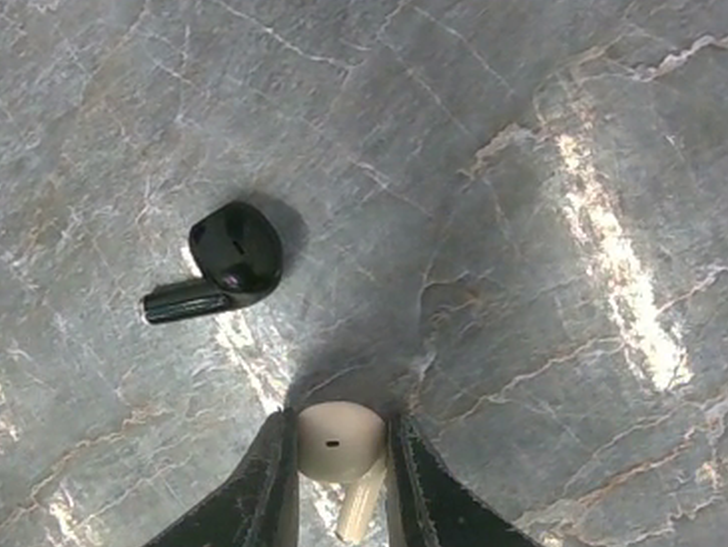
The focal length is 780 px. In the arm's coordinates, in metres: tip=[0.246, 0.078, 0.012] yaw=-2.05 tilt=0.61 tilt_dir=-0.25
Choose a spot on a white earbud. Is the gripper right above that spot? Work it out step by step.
White earbud: pixel (344, 444)
Spot straight below the gripper: (347, 432)
Error right in the picture ≈ 0.000 m
Error up in the picture ≈ 0.000 m
Picture right, in the arm's axes = (cos(yaw), sin(yaw)) = (cos(-2.05), sin(-2.05)) = (-0.461, -0.887)
Picture up, in the arm's axes = (-sin(yaw), cos(yaw)) = (0.887, -0.461)
Move = error right × picture right + error up × picture up = 0.000 × (-0.461, -0.887) + 0.000 × (0.887, -0.461) = (0.000, 0.000) m
New position = tip + move = (0.246, 0.078) + (0.000, 0.000) = (0.246, 0.078) m
Length of the move = √(0.000² + 0.000²) = 0.000 m
Lined up (within 0.02 m)? 0.000 < 0.02, so yes
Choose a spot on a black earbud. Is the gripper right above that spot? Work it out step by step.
Black earbud: pixel (224, 260)
Spot straight below the gripper: (347, 432)
Error right in the picture ≈ -0.019 m
Error up in the picture ≈ 0.035 m
Picture right, in the arm's axes = (cos(yaw), sin(yaw)) = (cos(-2.05), sin(-2.05)) = (-0.461, -0.887)
Picture up, in the arm's axes = (-sin(yaw), cos(yaw)) = (0.887, -0.461)
Move = error right × picture right + error up × picture up = -0.019 × (-0.461, -0.887) + 0.035 × (0.887, -0.461) = (0.040, 0.001) m
New position = tip + move = (0.246, 0.078) + (0.040, 0.001) = (0.286, 0.079) m
Length of the move = √(0.040² + 0.001²) = 0.040 m
Lined up (within 0.02 m)? 0.040 ≥ 0.02, so no
